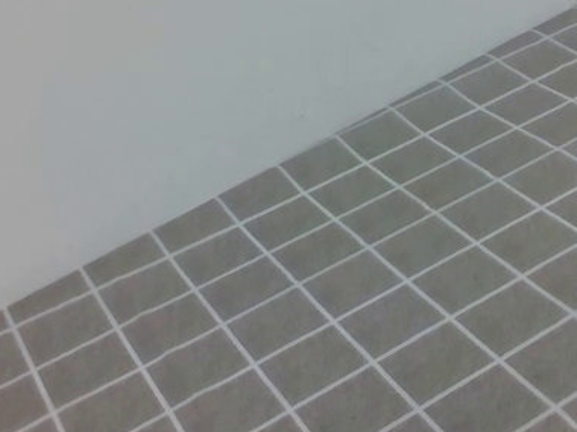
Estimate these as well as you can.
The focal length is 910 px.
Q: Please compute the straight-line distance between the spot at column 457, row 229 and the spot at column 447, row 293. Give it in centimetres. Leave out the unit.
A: 5.0
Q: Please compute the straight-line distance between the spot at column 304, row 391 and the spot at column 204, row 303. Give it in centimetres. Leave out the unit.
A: 8.9
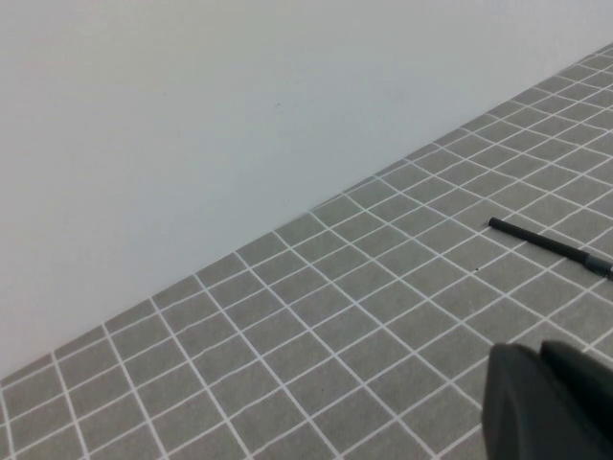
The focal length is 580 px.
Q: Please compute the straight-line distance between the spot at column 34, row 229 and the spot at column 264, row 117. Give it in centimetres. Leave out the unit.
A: 21.3
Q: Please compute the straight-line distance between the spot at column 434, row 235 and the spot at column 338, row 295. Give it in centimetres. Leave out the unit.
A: 11.1
